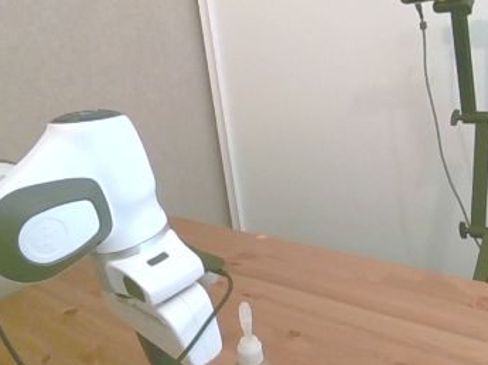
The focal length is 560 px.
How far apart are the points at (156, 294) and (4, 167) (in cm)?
19.5
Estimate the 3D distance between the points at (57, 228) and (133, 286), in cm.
9.8
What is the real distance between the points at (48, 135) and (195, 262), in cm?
18.0
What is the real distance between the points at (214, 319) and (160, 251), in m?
0.084
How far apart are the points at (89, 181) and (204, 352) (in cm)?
19.4
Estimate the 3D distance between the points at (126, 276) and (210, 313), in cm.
8.6
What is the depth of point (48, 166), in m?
0.490
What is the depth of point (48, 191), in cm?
47.4
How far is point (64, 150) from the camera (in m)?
0.499
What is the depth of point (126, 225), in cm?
53.5
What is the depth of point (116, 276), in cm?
54.1
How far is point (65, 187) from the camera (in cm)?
48.2
